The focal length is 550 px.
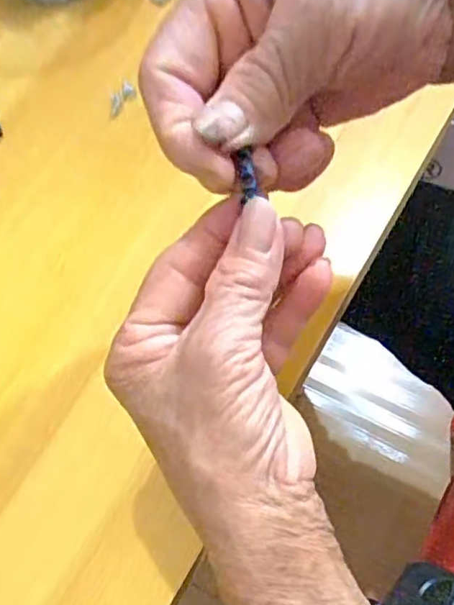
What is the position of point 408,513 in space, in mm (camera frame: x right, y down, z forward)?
(245, 289, 672)

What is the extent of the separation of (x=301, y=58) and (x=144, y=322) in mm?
102

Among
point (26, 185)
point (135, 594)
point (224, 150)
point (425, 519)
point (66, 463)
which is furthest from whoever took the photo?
point (425, 519)

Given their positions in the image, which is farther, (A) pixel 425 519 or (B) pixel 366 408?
(B) pixel 366 408

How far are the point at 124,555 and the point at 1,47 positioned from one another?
35.6 cm

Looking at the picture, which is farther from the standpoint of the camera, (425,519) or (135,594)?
(425,519)

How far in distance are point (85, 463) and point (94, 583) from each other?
6.1cm

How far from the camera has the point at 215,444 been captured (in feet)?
0.585

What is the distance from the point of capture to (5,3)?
1.520 feet

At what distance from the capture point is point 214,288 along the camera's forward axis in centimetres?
20.2

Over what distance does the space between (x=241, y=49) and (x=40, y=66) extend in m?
0.259

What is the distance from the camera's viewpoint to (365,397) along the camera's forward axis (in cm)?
78.4

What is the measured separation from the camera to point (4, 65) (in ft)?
1.438

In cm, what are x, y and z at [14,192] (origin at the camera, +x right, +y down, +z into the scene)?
(-12.6, -5.6, 38.1)

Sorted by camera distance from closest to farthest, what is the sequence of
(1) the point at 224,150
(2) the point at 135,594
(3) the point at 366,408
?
(1) the point at 224,150, (2) the point at 135,594, (3) the point at 366,408

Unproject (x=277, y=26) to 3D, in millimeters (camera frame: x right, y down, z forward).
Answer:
(18, -82, 203)

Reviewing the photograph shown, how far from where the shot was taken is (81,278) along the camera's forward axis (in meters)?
0.342

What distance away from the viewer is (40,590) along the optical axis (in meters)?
0.258

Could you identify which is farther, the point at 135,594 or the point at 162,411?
the point at 135,594

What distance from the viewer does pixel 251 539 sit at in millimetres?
174

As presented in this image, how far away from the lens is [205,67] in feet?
0.700

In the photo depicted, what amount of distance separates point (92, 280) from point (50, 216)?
55 mm

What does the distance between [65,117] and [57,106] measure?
12mm
